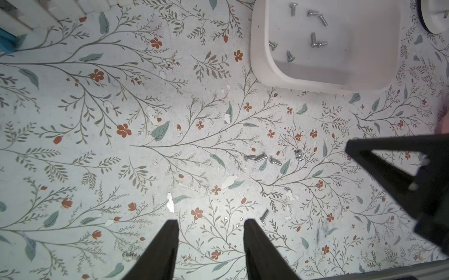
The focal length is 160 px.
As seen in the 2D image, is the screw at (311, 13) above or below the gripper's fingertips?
The screw at (311, 13) appears above the gripper's fingertips in the 2D image.
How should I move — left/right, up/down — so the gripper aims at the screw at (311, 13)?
Approximately 16.9 centimetres to the right and 14.8 centimetres up.
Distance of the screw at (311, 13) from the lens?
Looks like 27.3 centimetres.
